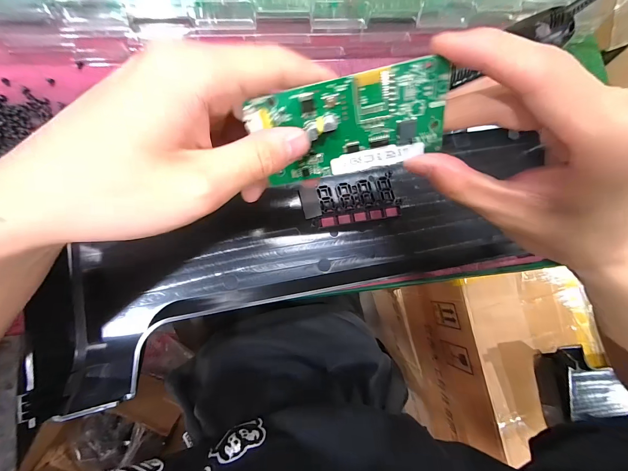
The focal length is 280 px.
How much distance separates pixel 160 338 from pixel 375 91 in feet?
3.40

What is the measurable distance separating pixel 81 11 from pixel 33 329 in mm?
251

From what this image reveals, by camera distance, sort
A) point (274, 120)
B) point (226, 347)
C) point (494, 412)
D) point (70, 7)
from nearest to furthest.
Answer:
point (274, 120)
point (70, 7)
point (226, 347)
point (494, 412)

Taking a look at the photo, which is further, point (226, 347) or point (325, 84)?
point (226, 347)

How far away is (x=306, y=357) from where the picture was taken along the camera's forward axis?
1.297 ft

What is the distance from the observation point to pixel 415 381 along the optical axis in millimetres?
833

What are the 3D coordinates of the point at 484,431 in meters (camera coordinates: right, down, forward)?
(0.321, 0.370, 0.531)

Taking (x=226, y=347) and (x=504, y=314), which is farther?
(x=504, y=314)

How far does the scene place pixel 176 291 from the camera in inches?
9.20

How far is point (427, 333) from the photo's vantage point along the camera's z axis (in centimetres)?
68.0

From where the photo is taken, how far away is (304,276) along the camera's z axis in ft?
0.82

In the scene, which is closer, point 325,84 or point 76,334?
point 325,84

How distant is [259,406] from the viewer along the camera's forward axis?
1.126 feet

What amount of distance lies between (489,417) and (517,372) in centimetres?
9.7

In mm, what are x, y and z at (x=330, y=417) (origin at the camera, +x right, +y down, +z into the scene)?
(18, 204, 315)

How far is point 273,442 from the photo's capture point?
0.28 meters

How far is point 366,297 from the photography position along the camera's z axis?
1028mm

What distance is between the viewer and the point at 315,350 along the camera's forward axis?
0.40m

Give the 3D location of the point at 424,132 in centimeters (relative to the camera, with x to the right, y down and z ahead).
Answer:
(5.7, -5.3, 14.5)

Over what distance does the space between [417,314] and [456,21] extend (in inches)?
24.17

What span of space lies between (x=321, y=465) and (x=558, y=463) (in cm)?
20.0

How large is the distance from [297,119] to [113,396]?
230 millimetres

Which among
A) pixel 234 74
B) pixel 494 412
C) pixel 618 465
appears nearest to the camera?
pixel 234 74
